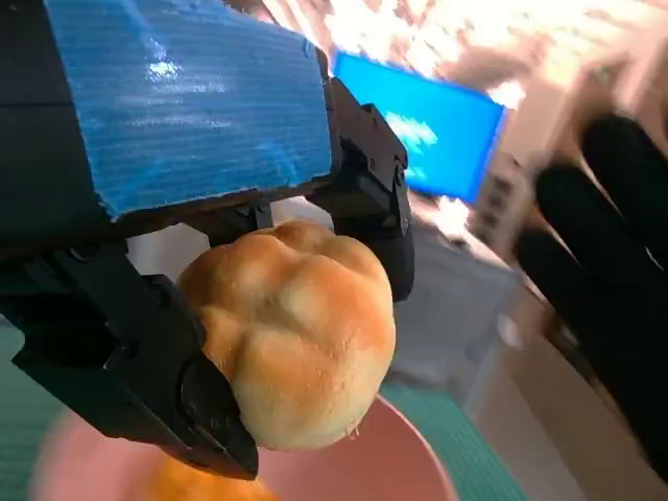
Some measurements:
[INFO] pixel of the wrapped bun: Can't see any wrapped bun.
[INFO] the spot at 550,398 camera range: 2.335 m.
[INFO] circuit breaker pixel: No circuit breaker in this image.
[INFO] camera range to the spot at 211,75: 0.065 m.
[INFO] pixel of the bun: 288,329
